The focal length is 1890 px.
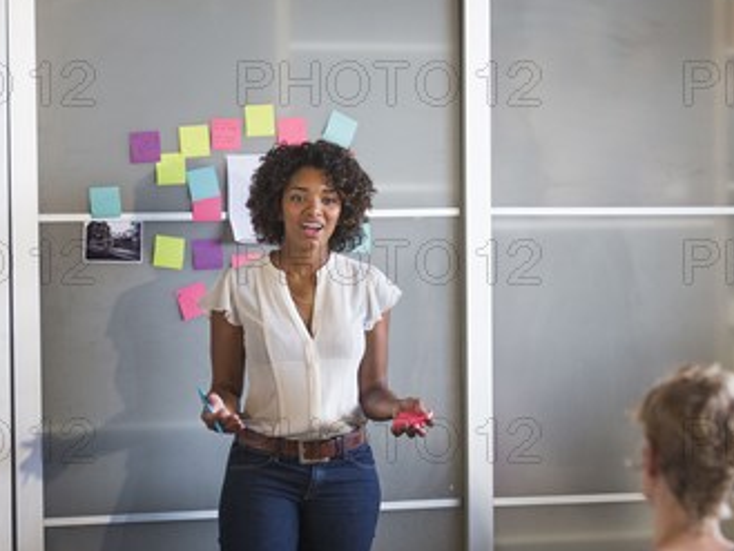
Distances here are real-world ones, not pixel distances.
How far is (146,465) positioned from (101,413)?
0.17 meters

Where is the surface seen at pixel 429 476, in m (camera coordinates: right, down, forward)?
(0.16, 0.53, 4.94)

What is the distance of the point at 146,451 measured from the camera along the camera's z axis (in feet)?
15.8

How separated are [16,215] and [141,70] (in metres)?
0.48

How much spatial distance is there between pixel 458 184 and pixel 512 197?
0.15 metres

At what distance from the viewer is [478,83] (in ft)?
16.2

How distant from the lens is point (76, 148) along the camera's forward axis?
478 cm

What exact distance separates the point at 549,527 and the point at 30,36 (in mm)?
1845

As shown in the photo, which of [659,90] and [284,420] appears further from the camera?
[659,90]

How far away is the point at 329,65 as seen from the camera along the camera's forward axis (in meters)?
4.90

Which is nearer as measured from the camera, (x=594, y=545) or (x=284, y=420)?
(x=284, y=420)

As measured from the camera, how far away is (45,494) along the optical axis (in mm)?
4765

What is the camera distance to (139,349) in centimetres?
481

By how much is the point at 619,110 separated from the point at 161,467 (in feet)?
5.01

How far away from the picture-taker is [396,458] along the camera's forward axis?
4.93 meters

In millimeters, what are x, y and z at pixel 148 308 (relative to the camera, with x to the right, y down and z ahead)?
(-552, 85, 4812)

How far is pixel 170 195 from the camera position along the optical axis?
4820 millimetres

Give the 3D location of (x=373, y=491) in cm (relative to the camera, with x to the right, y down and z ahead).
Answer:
(2, 49, 429)

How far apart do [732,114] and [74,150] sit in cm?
176

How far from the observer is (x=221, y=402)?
4.15 m
